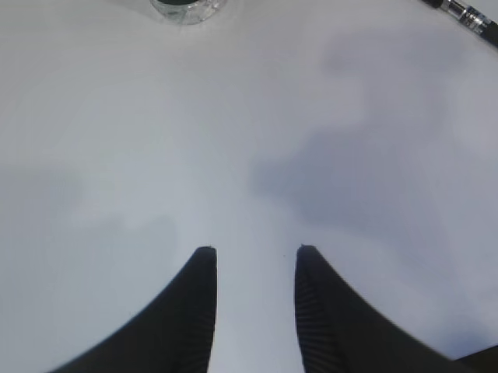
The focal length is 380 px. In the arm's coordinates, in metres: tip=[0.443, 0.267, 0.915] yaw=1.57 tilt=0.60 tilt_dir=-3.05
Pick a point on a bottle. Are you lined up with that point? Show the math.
Bottle: pixel (184, 12)
Where the gripper would land if it went straight down: (266, 269)
Offset right in the picture ≈ -0.059 m
Offset up in the picture ≈ 0.182 m
Picture right, in the arm's axes = (cos(yaw), sin(yaw)) = (cos(1.57), sin(1.57)) = (0.001, 1.000)
Picture up, in the arm's axes = (-sin(yaw), cos(yaw)) = (-1.000, 0.001)
Move = offset right · picture right + offset up · picture up = -0.059 · (0.001, 1.000) + 0.182 · (-1.000, 0.001) = (-0.182, -0.059) m
Goal = tip + move = (0.443, 0.267) + (-0.182, -0.059) = (0.261, 0.208) m
Distance to move = √((-0.182)² + (-0.059)²) = 0.191 m
Lined up (within 0.02 m)? 0.191 ≥ 0.02, so no
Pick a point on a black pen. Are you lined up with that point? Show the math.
Black pen: pixel (465, 13)
Where the gripper would land if it went straight down: (266, 269)
Offset right in the picture ≈ 0.144 m
Offset up in the picture ≈ 0.181 m
Picture right, in the arm's axes = (cos(yaw), sin(yaw)) = (cos(1.57), sin(1.57)) = (0.001, 1.000)
Picture up, in the arm's axes = (-sin(yaw), cos(yaw)) = (-1.000, 0.001)
Move = offset right · picture right + offset up · picture up = 0.144 · (0.001, 1.000) + 0.181 · (-1.000, 0.001) = (-0.181, 0.144) m
Goal = tip + move = (0.443, 0.267) + (-0.181, 0.144) = (0.262, 0.411) m
Distance to move = √((-0.181)² + 0.144²) = 0.231 m
Lined up (within 0.02 m)? 0.231 ≥ 0.02, so no
